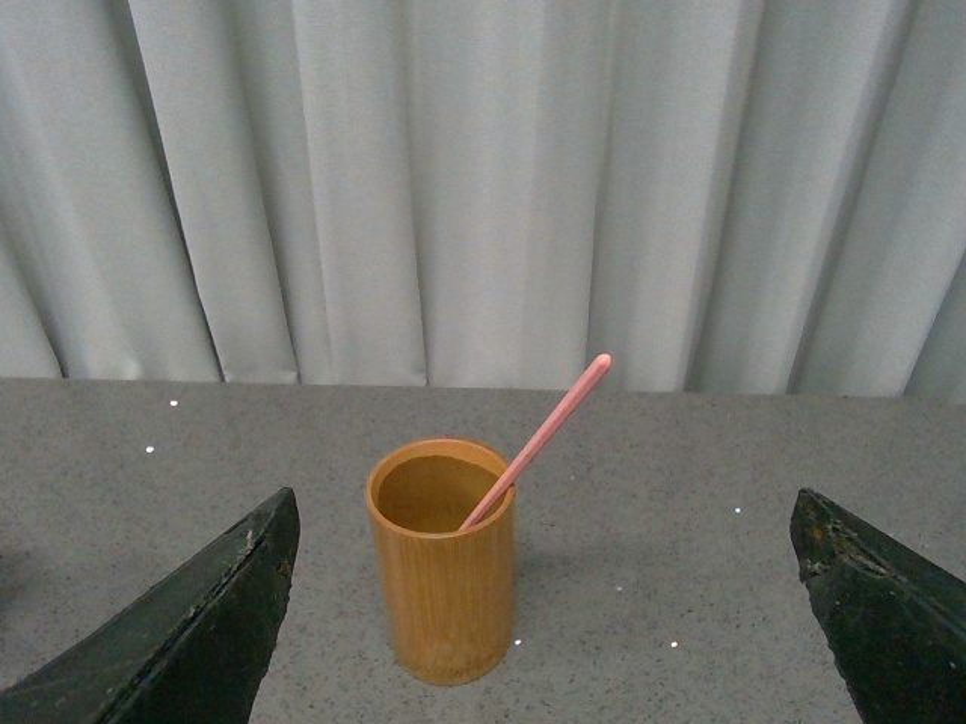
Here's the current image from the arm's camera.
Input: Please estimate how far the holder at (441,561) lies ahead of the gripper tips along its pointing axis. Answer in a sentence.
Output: Projected onto the approach axis, the distance from the fingertips to the holder at (441,561) comes to 13.6 cm.
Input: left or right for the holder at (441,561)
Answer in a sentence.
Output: To line up with the holder at (441,561), the gripper must shift left.
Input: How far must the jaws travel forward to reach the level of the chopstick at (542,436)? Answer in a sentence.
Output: The forward offset of the chopstick at (542,436) from the gripper's fingertips along the approach axis is 16.7 cm.
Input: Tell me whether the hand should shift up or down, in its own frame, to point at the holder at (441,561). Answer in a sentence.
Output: To aim directly at the holder at (441,561), the end effector must shift, in its own frame, down.
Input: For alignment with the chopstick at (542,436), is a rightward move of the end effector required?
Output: yes
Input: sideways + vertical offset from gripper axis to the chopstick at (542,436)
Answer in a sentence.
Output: The sideways and vertical offset from the gripper's axis to the chopstick at (542,436) is 2.1 cm to the right and 10.9 cm down.
